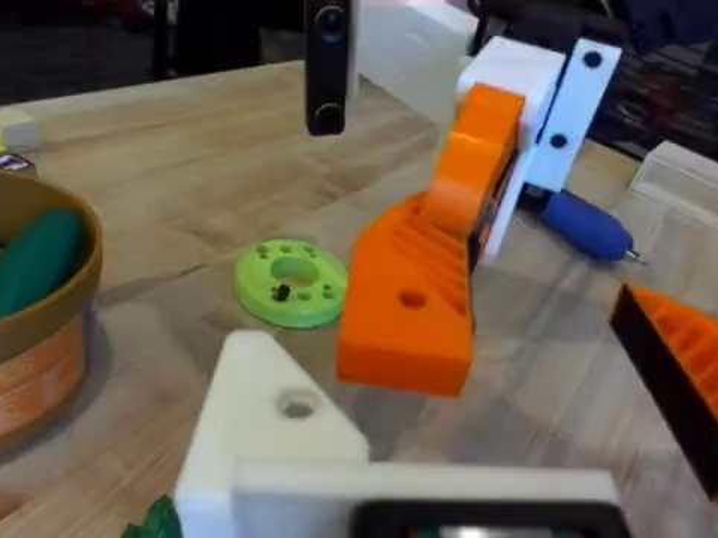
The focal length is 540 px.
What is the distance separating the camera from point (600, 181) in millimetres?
774

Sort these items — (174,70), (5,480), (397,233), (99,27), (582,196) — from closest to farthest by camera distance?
(397,233) → (5,480) → (582,196) → (174,70) → (99,27)

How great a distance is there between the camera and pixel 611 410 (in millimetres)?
406

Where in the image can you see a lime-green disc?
(289, 281)

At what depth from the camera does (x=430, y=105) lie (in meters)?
0.325

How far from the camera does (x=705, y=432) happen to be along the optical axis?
0.123m

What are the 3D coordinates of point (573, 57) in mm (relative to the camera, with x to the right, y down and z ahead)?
(94, -93, 238)

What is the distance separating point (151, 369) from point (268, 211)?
215 millimetres

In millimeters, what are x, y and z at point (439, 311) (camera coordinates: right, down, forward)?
(22, 11, 146)

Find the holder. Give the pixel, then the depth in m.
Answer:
[265, 434], 0.105 m

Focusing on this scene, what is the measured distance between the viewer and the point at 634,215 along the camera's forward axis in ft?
2.314

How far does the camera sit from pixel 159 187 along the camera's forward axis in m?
0.510

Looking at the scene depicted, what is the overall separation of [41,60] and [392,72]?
3033 millimetres

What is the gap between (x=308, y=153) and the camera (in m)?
0.637

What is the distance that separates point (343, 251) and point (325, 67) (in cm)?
17.5

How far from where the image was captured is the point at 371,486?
3.49 inches

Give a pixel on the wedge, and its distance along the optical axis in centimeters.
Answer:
(406, 299), 15.1 centimeters

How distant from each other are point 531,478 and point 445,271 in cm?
7.9

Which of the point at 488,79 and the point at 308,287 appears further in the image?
the point at 308,287
